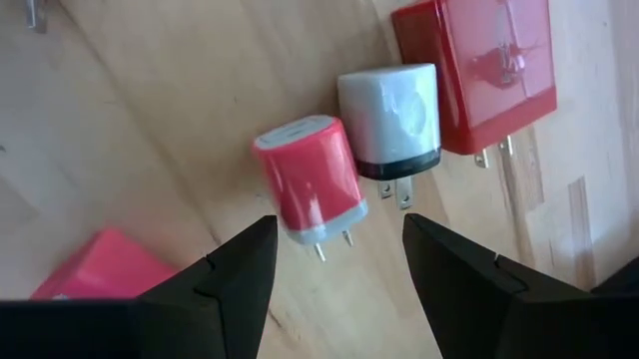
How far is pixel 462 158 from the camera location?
0.15 meters

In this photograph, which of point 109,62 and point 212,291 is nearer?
point 212,291

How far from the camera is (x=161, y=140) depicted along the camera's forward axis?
0.11 meters

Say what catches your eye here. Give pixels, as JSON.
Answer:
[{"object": "black band", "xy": [401, 166]}]

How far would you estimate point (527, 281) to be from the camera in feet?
0.20

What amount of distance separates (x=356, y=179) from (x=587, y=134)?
6.03 inches

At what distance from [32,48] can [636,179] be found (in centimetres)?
30.2

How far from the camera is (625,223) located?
0.21 m

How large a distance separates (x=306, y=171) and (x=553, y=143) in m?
0.15

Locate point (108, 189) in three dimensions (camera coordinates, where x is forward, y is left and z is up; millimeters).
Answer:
(110, 72, -4)

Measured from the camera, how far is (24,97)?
0.10 meters

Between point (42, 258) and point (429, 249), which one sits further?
point (42, 258)

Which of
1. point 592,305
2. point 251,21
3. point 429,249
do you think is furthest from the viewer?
point 251,21

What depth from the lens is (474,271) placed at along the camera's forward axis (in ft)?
0.22

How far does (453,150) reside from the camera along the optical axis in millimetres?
122

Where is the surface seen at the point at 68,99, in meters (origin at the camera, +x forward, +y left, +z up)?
(0.099, 0.076, 0.024)

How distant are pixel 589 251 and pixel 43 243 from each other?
288 millimetres

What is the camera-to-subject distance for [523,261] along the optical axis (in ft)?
0.63
